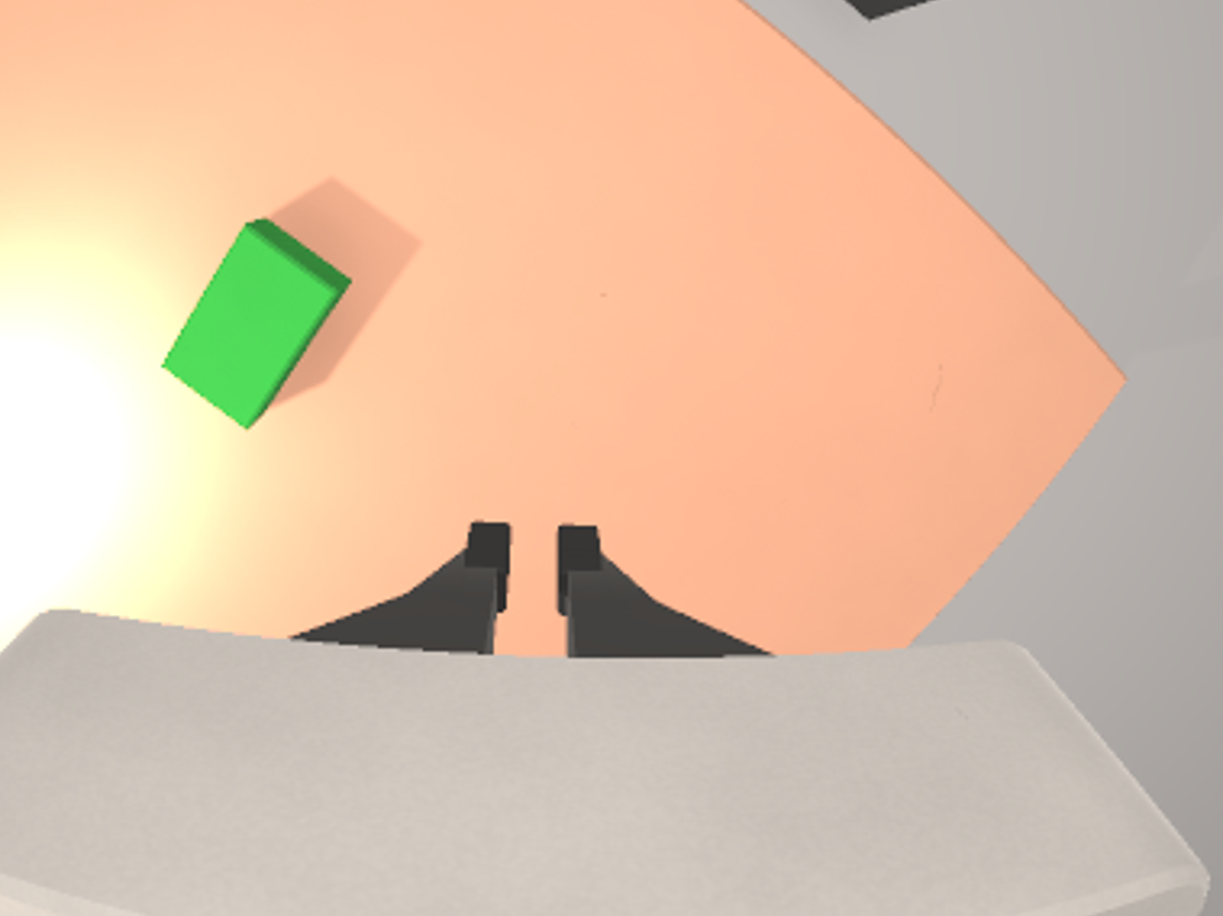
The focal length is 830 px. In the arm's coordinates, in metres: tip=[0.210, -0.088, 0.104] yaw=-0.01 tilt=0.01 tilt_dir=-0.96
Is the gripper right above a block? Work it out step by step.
Block: at (256, 320)
Where the gripper would land: (537, 362)
Gap right in the image: about -0.086 m
Gap up in the image: about 0.016 m
Image right, in the arm's axes = (cos(yaw), sin(yaw)) = (cos(-0.01), sin(-0.01)) = (1.000, -0.010)
Image up, in the arm's axes = (-sin(yaw), cos(yaw)) = (0.010, 1.000)
Move = gap right * image right + gap up * image up = -0.086 * (1.000, -0.010) + 0.016 * (0.010, 1.000) = (-0.086, 0.017) m
New position = tip + move = (0.210, -0.088) + (-0.086, 0.017) = (0.124, -0.071) m
Length of the move = sqrt((-0.086)^2 + 0.017^2) = 0.088 m
Lined up (within 0.02 m)? 0.088 >= 0.02, so no
